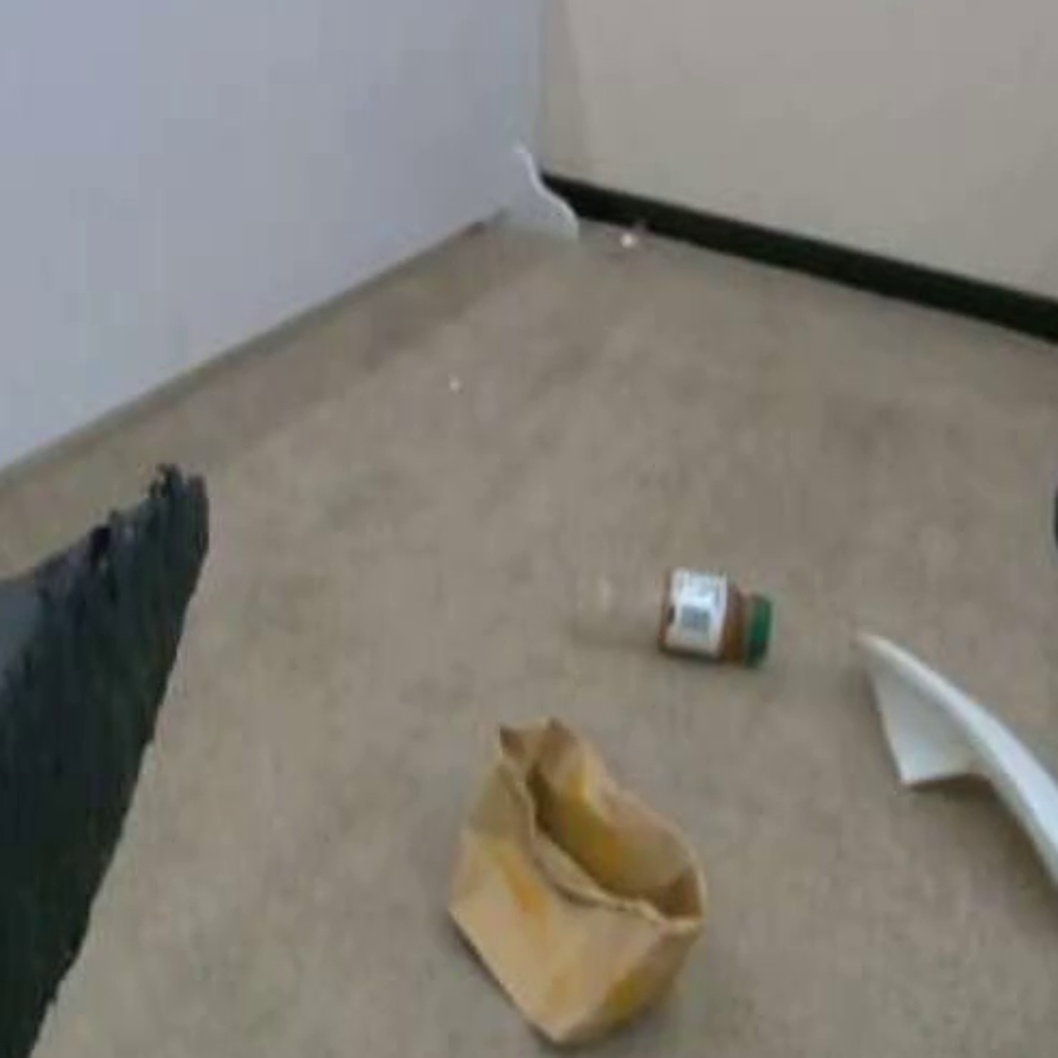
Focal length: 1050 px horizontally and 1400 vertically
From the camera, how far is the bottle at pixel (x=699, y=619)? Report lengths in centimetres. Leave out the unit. 88.2
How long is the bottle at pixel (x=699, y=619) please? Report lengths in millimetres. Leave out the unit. 94
